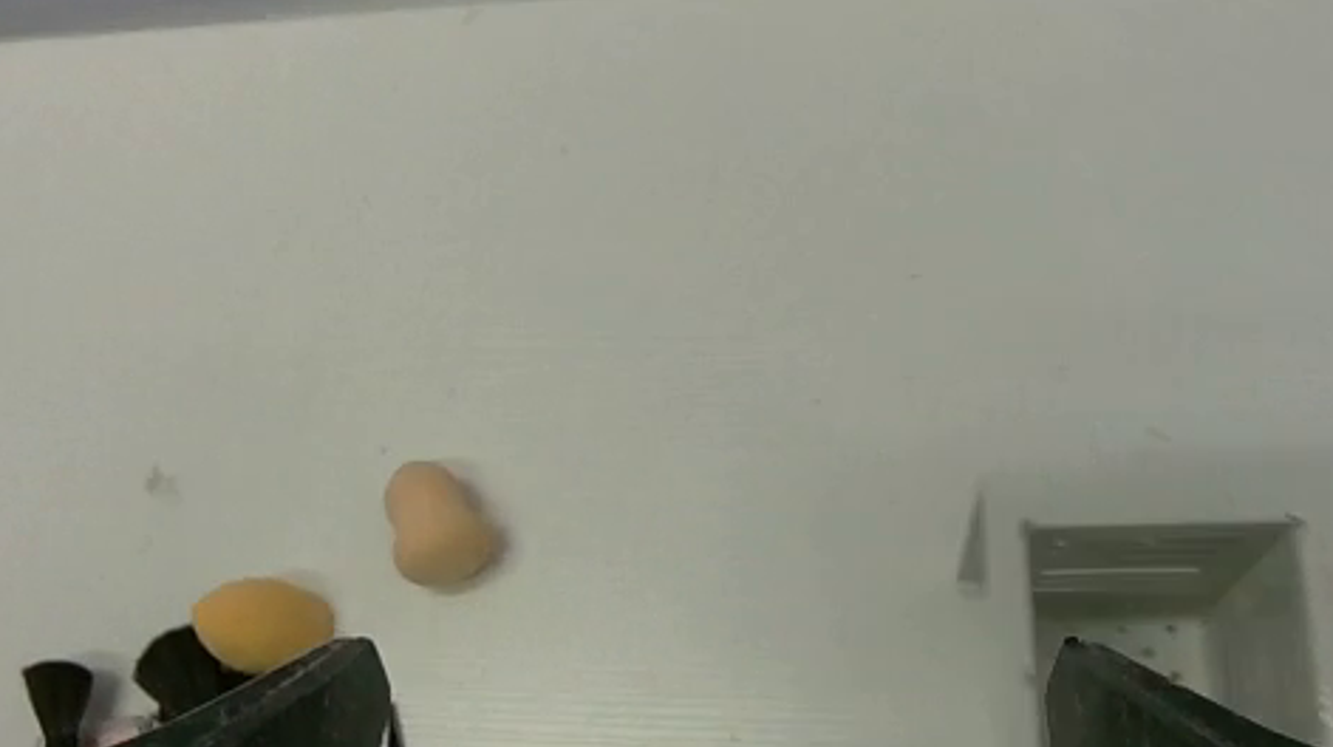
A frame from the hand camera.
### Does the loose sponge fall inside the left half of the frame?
yes

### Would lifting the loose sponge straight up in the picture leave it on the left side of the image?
yes

